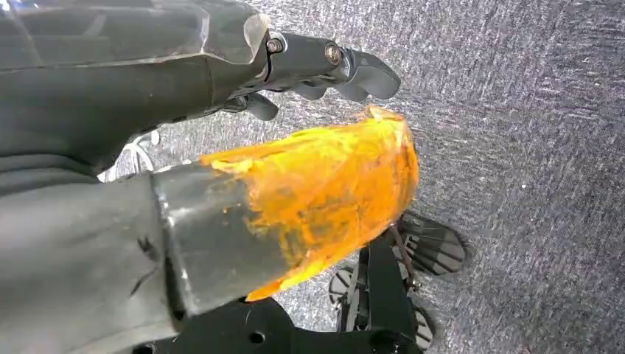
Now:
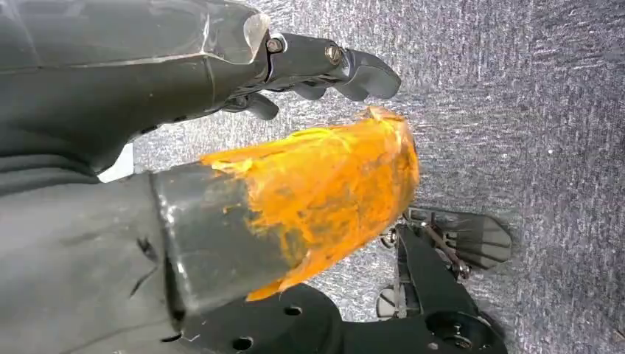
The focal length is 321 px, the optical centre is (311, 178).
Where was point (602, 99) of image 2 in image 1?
[584, 151]
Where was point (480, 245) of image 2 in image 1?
[437, 253]
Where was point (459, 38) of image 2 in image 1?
[474, 52]
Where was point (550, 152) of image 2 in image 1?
[523, 187]
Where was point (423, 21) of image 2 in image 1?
[444, 23]
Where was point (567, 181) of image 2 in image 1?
[529, 216]
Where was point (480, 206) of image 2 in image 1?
[446, 218]
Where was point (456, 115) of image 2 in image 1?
[449, 128]
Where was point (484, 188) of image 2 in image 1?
[455, 203]
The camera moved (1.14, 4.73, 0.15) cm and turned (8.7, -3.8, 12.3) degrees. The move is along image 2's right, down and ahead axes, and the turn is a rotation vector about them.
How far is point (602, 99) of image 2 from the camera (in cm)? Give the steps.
Match in image 1: (584, 151)
Lens distortion: small
Corrected for the turn = (584, 151) rotated by (-8.7, 3.8, -12.3) degrees = (610, 137)
Parallax in y = 137 - 99 = 38 px
Pixels from centre = 137 - 178 = -41 px
Depth = (focal length · move down - pixels from centre · move ahead) / parallax = (321 · 4.73 - (-41) · 0.15) / 38 = (1518.33 - (-6.15)) / 38 = 1524.48 / 38 = 40.1 cm
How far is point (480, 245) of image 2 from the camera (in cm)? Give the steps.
Match in image 1: (437, 253)
Lens distortion: small
Corrected for the turn = (437, 253) rotated by (-8.7, 3.8, -12.3) degrees = (488, 276)
Parallax in y = 276 - 245 = 31 px
Pixels from centre = 276 - 178 = 98 px
Depth = (focal length · move down - pixels from centre · move ahead) / parallax = (321 · 4.73 - 98 · 0.15) / 31 = (1518.33 - 14.7) / 31 = 1503.63 / 31 = 48.5 cm
